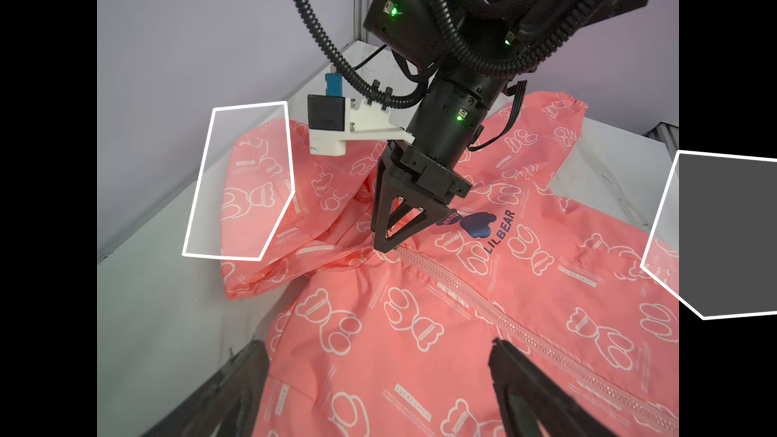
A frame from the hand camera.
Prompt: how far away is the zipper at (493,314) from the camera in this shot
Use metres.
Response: Around 0.280 metres

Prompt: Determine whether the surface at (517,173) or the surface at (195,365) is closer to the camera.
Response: The surface at (195,365)

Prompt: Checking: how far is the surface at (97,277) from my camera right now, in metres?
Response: Around 0.262 metres

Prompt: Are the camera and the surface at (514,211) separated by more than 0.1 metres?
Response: Yes

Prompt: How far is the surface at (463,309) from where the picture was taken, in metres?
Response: Around 0.275 metres

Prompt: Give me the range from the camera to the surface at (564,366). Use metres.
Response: Around 0.257 metres

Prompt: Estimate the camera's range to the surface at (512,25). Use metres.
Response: Around 0.171 metres

